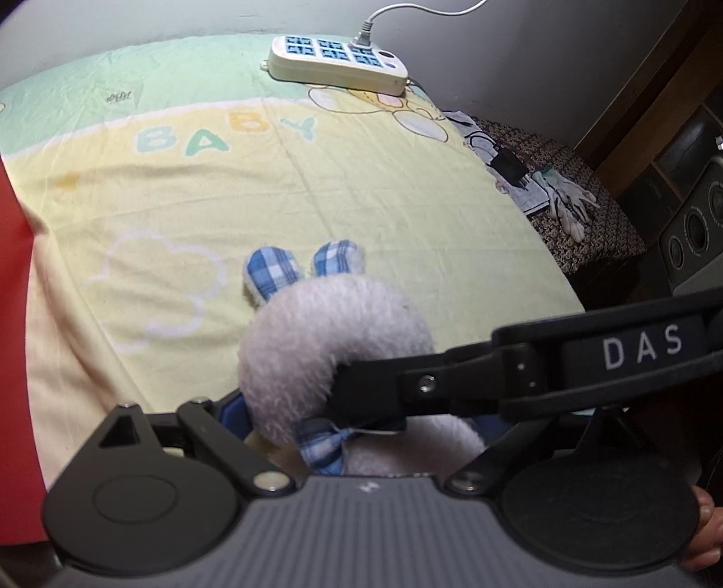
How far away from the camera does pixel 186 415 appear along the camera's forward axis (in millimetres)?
80

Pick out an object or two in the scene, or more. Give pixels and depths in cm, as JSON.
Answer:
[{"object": "side table", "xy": [588, 235], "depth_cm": 61.4}, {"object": "white plush bunny", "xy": [326, 344], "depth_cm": 10.9}, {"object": "white power strip", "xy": [337, 59], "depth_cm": 30.1}, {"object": "yellow baby blanket", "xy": [362, 181], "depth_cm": 24.9}]

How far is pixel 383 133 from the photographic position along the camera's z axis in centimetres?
29.7

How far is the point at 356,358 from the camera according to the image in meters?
0.11

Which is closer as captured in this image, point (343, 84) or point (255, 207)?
point (255, 207)

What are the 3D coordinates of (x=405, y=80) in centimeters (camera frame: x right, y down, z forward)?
(3.9, -26.0, 33.6)

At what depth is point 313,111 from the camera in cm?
28.4

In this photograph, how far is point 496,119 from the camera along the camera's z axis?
751 millimetres

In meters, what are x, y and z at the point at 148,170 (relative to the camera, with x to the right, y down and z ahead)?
(-0.161, -0.094, 0.190)

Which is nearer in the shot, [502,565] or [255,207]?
[502,565]

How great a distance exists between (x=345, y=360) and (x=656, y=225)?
51.67 inches

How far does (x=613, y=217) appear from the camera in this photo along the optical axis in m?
0.77

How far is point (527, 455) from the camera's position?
0.233 ft

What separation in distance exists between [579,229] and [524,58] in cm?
43.4

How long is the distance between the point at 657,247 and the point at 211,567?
1.37 m

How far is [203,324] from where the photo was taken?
0.510ft

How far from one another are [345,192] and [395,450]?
0.18 metres

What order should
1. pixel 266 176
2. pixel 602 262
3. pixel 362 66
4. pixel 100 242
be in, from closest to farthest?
pixel 100 242 < pixel 266 176 < pixel 362 66 < pixel 602 262
